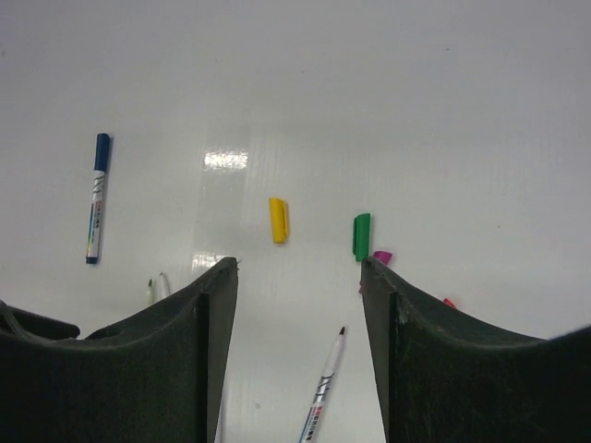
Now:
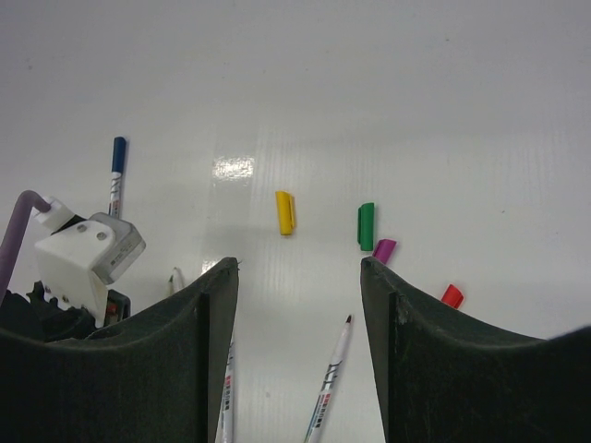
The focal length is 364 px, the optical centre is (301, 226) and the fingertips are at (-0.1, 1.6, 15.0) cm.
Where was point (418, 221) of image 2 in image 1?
[414, 234]
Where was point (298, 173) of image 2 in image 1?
[292, 180]
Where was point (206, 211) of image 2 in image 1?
[195, 215]
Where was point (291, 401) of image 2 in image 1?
[281, 412]
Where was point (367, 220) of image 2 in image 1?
[362, 230]
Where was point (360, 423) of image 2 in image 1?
[351, 436]
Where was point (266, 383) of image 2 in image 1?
[256, 394]
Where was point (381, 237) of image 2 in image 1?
[376, 248]
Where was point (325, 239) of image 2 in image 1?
[319, 249]
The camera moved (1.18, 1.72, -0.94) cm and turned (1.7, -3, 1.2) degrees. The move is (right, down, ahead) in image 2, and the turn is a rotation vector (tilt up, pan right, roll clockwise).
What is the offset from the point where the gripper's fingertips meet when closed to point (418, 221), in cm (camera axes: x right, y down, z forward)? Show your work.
Same point in image 1: (414, 234)
Lens distortion: small
Corrected for the turn = (414, 234) rotated by (-1.7, 3, -1.2) degrees = (436, 242)
Shift in y = 242 - 221 = 21 px
Pixels from centre = 242 - 226 = 16 px
Depth = (focal length * move down - pixels from centre * move ahead) / shift = (364 * 1.72 - 16 * (-0.94)) / 21 = (626.08 - (-15.04)) / 21 = 641.12 / 21 = 30.5 cm
Right of the camera = (x - centre x) * depth / focal length = (418 - 301) * 30.5 / 364 = 9.8 cm
Down from the camera = (y - centre y) * depth / focal length = (221 - 226) * 30.5 / 364 = -0.4 cm
From the fingertips = (right, down, depth) - fingertips = (9.8, -0.4, 30.5) - (-0.1, 1.6, 15.0) = (9.9, -2.0, 15.5) cm
If I closed now, would that point be between the fingertips? no
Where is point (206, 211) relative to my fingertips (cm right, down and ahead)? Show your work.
Same point in image 1: (195, 215)
Lens distortion: small
Corrected for the turn = (195, 215) rotated by (-1.7, 3, -1.2) degrees = (215, 228)
Shift in y = 228 - 211 = 17 px
Pixels from centre = 228 - 226 = 2 px
Depth = (focal length * move down - pixels from centre * move ahead) / shift = (364 * 1.72 - 2 * (-0.94)) / 17 = (626.08 - (-1.88)) / 17 = 627.96 / 17 = 36.9 cm
Right of the camera = (x - centre x) * depth / focal length = (206 - 301) * 36.9 / 364 = -9.6 cm
Down from the camera = (y - centre y) * depth / focal length = (211 - 226) * 36.9 / 364 = -1.5 cm
From the fingertips = (right, down, depth) - fingertips = (-9.6, -1.5, 36.9) - (-0.1, 1.6, 15.0) = (-9.5, -3.1, 21.9) cm
If I closed now, would that point be between the fingertips? no
